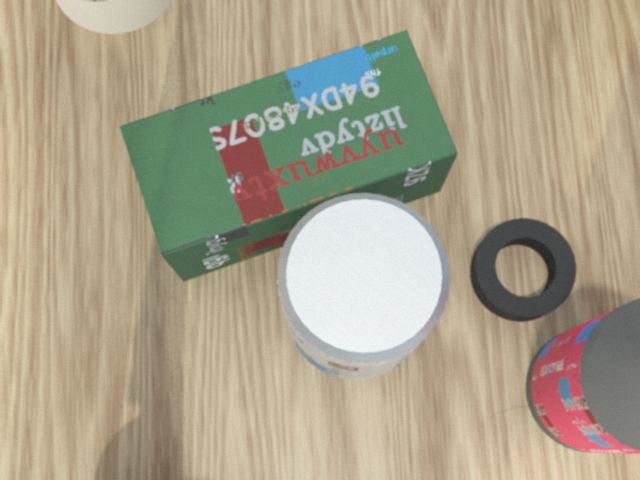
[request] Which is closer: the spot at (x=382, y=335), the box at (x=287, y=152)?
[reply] the spot at (x=382, y=335)
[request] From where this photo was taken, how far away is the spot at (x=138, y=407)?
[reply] The camera is 48.0 cm from the spot at (x=138, y=407).
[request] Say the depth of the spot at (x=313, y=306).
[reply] It's 38.1 cm away.
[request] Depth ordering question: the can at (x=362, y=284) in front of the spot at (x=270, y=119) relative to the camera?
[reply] yes
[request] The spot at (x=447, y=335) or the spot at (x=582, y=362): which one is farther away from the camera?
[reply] I'd go with the spot at (x=447, y=335).
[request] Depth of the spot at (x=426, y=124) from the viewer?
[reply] Its depth is about 44.1 cm.
